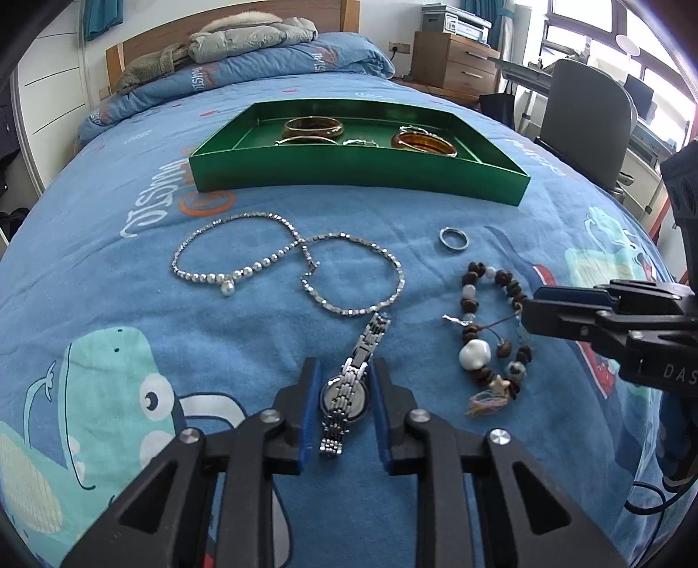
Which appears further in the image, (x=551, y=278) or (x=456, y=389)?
(x=551, y=278)

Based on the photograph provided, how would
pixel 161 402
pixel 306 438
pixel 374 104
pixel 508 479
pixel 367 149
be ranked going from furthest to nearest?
pixel 374 104, pixel 367 149, pixel 161 402, pixel 306 438, pixel 508 479

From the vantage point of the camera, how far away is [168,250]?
0.154 m

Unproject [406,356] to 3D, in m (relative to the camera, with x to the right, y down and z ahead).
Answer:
(0.029, 0.029, 0.123)

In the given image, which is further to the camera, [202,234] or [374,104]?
[374,104]

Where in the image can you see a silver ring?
[453, 238]

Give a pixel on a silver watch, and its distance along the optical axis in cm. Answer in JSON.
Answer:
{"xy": [347, 389], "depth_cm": 11.0}

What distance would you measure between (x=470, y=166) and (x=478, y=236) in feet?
0.213

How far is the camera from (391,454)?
0.221 feet

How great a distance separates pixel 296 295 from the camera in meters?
0.139

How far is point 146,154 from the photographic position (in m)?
0.289

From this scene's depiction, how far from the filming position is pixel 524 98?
1205mm

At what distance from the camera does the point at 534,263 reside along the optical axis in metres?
0.163

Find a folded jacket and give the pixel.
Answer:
[253, 34]

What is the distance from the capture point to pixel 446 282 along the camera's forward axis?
14.6cm

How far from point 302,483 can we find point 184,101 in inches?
43.39

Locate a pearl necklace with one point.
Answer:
(228, 287)

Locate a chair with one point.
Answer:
(585, 117)

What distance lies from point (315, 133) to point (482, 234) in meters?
0.206

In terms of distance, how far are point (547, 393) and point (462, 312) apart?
71 mm

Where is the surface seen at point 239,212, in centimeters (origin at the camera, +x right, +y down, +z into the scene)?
(-7.6, -5.9, 17.7)

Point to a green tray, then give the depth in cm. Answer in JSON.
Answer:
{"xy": [358, 173], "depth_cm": 19.3}

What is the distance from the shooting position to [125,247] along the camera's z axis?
6.13 inches
